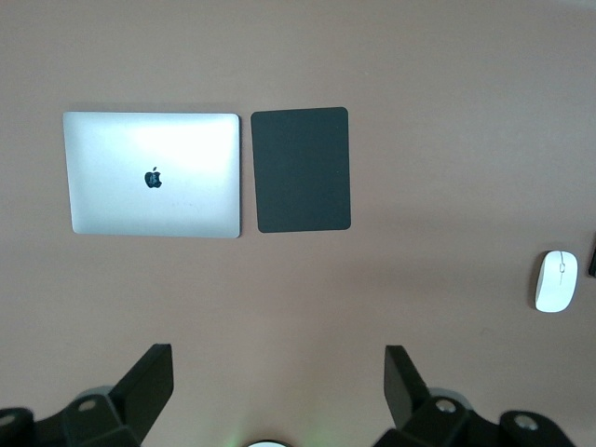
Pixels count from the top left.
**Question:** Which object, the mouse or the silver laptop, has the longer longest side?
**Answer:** the silver laptop

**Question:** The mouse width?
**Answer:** 62 mm

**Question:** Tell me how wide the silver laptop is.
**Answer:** 210 mm

